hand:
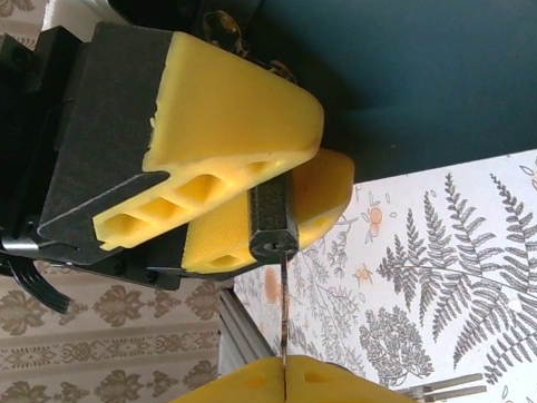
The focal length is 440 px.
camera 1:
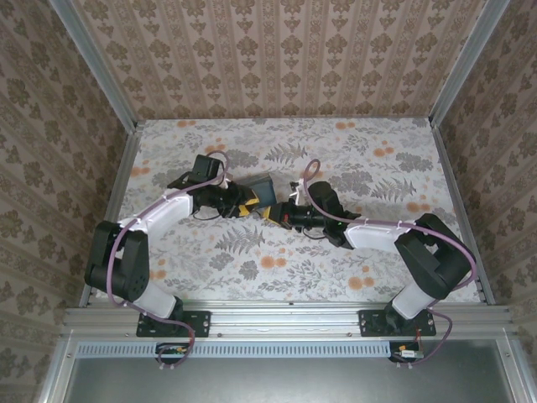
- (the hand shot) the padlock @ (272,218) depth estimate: 103 mm
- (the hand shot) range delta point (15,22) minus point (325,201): 424 mm
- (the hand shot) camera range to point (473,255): 214 mm
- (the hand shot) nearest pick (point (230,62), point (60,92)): point (230,62)
